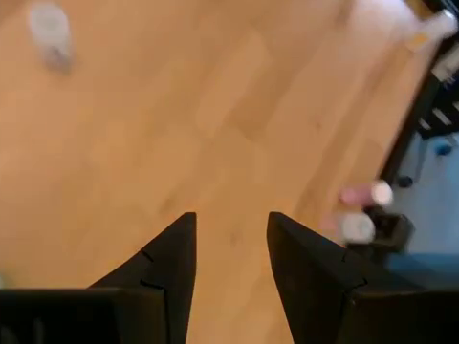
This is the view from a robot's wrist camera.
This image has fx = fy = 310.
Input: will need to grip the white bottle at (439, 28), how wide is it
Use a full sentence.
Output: The white bottle at (439, 28) measures 0.036 m across.
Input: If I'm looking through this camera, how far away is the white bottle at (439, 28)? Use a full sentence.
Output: Measured from the camera, the white bottle at (439, 28) is 0.460 m away.
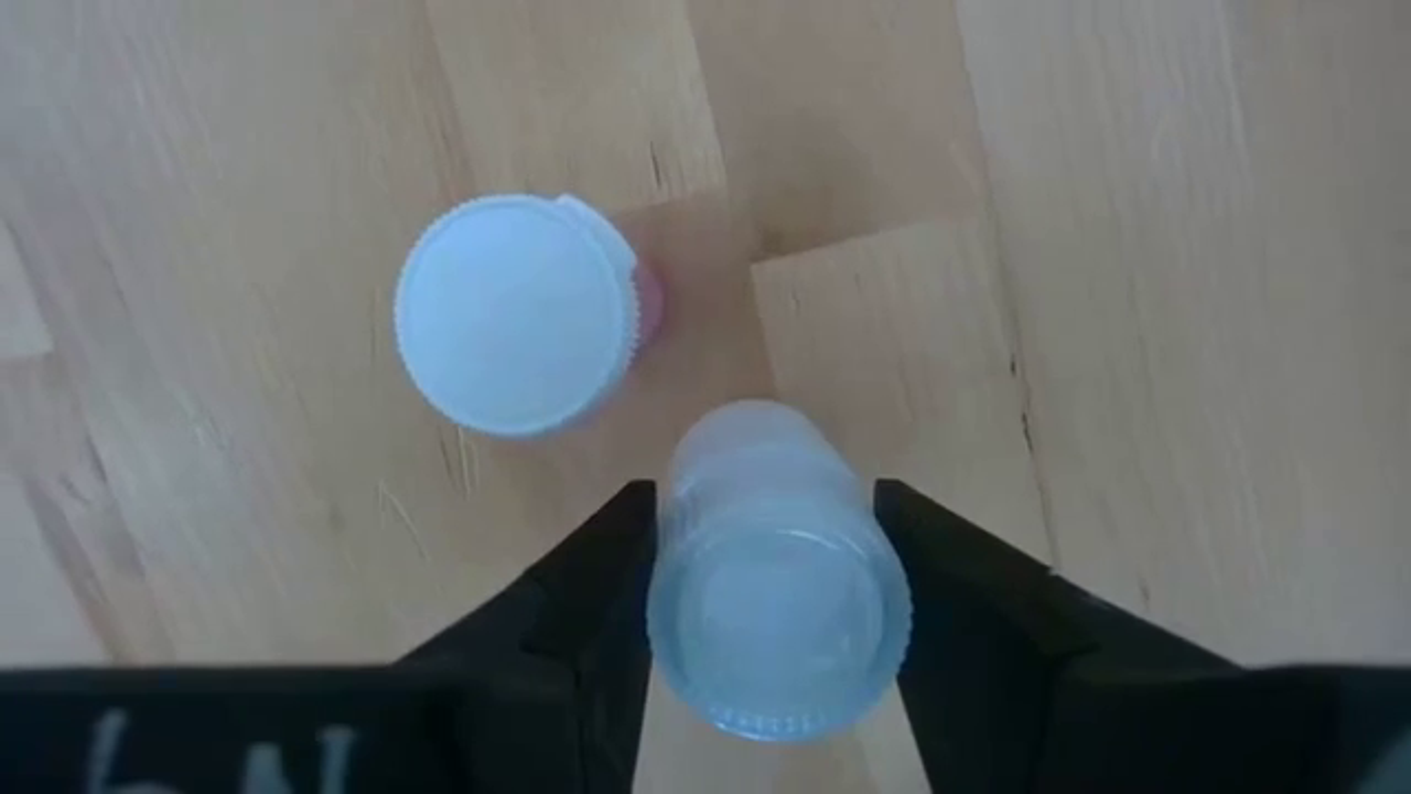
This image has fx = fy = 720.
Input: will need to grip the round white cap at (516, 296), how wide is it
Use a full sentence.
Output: The round white cap at (516, 296) measures 0.027 m across.
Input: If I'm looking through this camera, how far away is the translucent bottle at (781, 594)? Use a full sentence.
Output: Measured from the camera, the translucent bottle at (781, 594) is 0.081 m away.
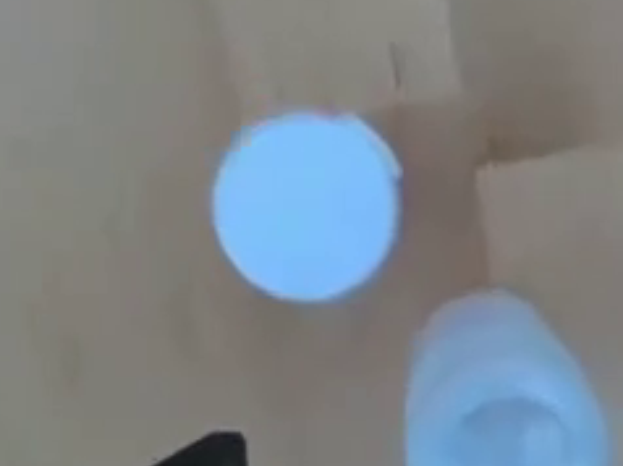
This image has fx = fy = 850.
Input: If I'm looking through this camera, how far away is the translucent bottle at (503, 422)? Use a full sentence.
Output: Measured from the camera, the translucent bottle at (503, 422) is 0.127 m away.
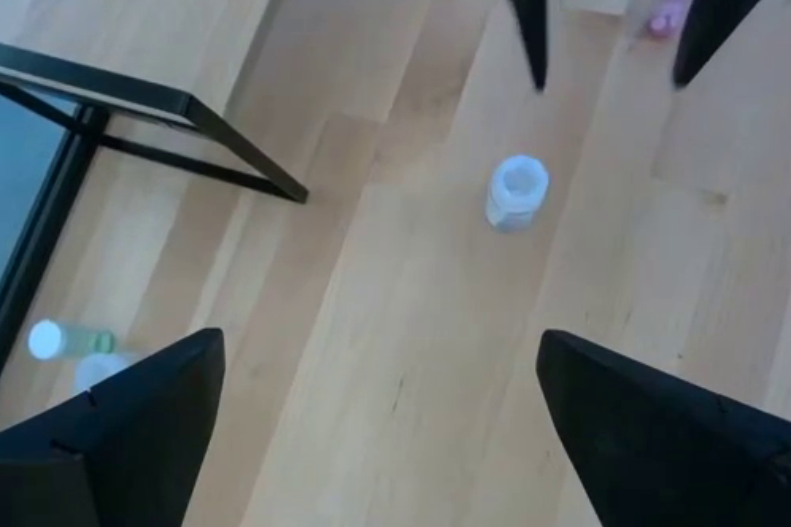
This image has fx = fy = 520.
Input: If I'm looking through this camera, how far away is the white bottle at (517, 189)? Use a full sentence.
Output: Measured from the camera, the white bottle at (517, 189) is 0.317 m away.
